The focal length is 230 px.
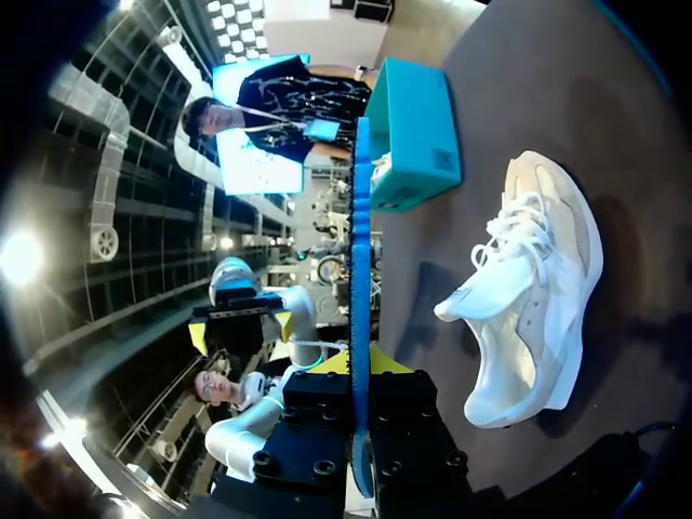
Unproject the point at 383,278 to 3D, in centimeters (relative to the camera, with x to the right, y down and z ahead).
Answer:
(9.2, 5.3, 94.7)

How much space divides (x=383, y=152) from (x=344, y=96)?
0.901 ft

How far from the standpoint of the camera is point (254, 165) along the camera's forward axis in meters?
1.405

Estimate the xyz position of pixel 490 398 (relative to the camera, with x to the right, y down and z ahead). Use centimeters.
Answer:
(12.8, 13.1, 17.1)

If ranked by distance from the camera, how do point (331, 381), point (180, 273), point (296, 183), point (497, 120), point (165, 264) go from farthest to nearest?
1. point (180, 273)
2. point (165, 264)
3. point (296, 183)
4. point (497, 120)
5. point (331, 381)

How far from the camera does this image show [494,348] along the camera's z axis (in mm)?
199

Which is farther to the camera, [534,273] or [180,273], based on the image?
[180,273]

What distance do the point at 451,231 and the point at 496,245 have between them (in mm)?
244

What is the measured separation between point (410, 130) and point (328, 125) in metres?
0.552

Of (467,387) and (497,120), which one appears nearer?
(497,120)

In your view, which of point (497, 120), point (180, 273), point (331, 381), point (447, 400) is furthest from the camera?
point (180, 273)

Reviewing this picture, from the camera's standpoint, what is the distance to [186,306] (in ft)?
13.917

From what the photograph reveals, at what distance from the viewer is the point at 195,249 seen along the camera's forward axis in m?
4.539

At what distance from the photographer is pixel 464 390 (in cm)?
34.5

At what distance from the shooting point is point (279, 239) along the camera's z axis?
6.875 meters

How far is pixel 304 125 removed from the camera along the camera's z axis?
2.470ft

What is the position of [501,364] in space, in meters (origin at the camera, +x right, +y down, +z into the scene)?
(0.148, 0.105, 0.192)

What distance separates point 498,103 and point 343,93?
62.8cm

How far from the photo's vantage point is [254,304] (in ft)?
0.962

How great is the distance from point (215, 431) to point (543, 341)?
0.639 m

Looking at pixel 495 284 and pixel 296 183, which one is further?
pixel 296 183

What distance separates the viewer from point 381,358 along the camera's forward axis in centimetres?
9.6

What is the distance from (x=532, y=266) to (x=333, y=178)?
6.369 metres
